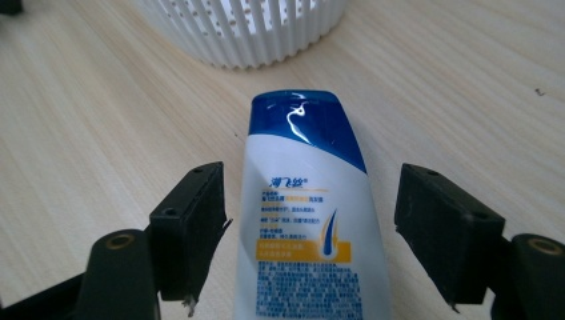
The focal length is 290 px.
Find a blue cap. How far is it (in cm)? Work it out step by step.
Pixel: (304, 119)
Edge pixels: (253, 101), (354, 134)
Span in the image = sqrt((354 - 253)**2 + (134 - 101)**2) = 106 px
True span ~ 4.8 cm
Distance from the camera = focal length * true span / span in the image = 290 * 4.8 / 106 = 13.1 cm
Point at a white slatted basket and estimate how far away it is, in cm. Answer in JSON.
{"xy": [247, 31], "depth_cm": 13.7}
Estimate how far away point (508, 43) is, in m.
0.162
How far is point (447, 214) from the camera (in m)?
0.072
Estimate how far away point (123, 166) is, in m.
0.161
